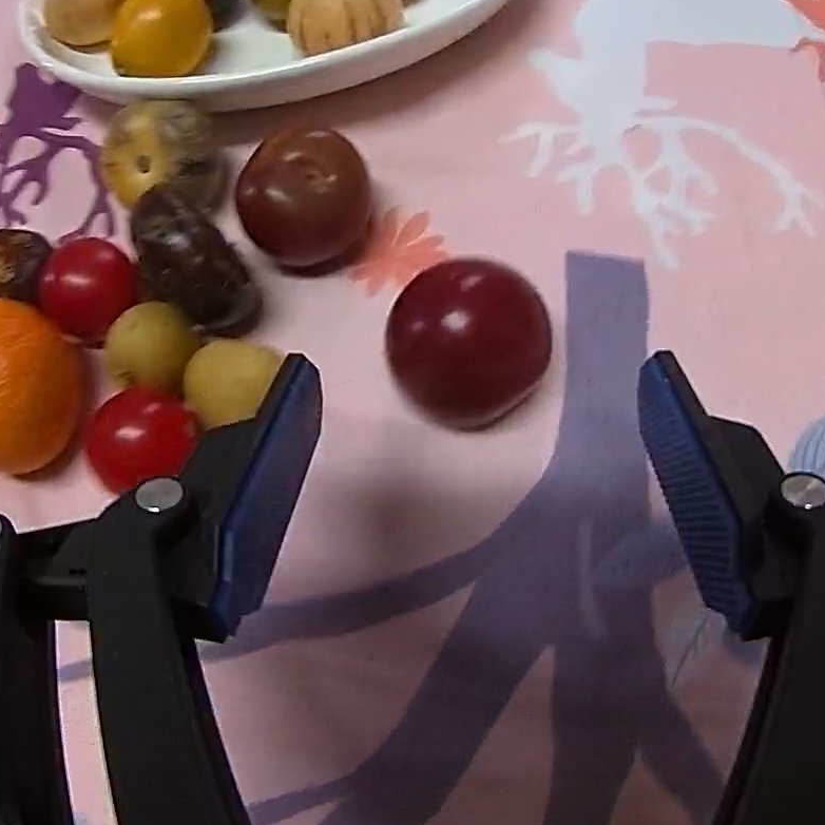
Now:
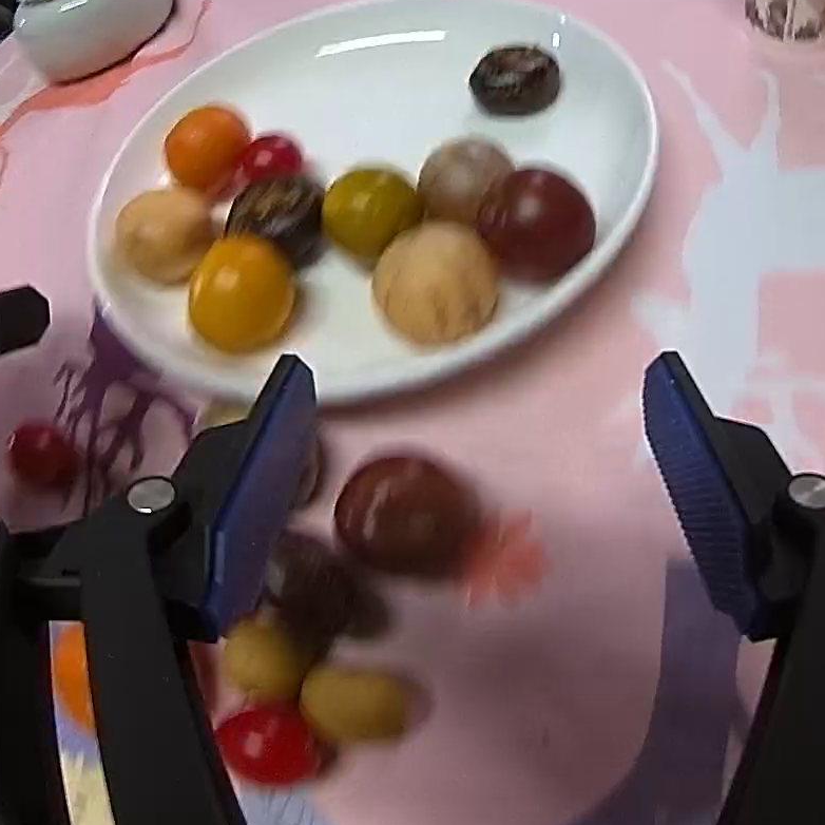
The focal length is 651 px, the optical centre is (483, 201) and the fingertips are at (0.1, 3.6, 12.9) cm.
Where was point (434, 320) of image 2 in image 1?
[345, 27]
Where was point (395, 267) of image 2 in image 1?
out of view
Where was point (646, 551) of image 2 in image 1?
[544, 249]
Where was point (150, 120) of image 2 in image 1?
out of view
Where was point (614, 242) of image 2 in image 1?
out of view
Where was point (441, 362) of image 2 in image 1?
[349, 49]
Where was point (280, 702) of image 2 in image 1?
[160, 386]
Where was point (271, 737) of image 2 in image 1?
[149, 421]
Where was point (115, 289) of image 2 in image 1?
[40, 44]
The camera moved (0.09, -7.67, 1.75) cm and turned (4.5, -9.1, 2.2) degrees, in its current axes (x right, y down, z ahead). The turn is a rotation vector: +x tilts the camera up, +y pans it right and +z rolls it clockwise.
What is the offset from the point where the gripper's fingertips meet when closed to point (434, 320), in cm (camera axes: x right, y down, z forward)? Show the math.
Same point in image 1: (345, 27)
Lens distortion: small
Corrected for the turn = (345, 27) rotated by (-4.5, 9.1, -2.2) degrees = (447, 87)
Shift in y = 87 - 320 = -233 px
Pixels from centre = 87 - 201 = -114 px
Depth = (focal length * move down - pixels from centre * move ahead) / shift = (651 * (-7.67) - (-114) * 1.75) / (-233) = (-4993.17 - (-199.5)) / (-233) = -4793.67 / (-233) = 20.6 cm
Right of the camera = (x - centre x) * depth / focal length = (434 - 483) * 20.6 / 651 = -1.6 cm
Down from the camera = (y - centre y) * depth / focal length = (320 - 201) * 20.6 / 651 = 3.8 cm
From the fingertips = (right, down, depth) - fingertips = (-1.6, 3.8, 20.6) - (0.1, 3.6, 12.9) = (-1.7, 0.2, 7.7) cm
Between the fingers? no
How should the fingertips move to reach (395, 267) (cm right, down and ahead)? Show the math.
Same point in image 1: out of view, so can't triangulate
Depth: about 21.0 cm
Right of the camera = (x - centre x) * depth / focal length = (395 - 483) * 21.0 / 651 = -2.8 cm
Down from the camera = (y - centre y) * depth / focal length = (267 - 201) * 21.0 / 651 = 2.1 cm
From the fingertips = (right, down, depth) - fingertips = (-2.8, 2.1, 21.0) - (0.1, 3.6, 12.9) = (-2.9, -1.5, 8.1) cm
Between the fingers? no
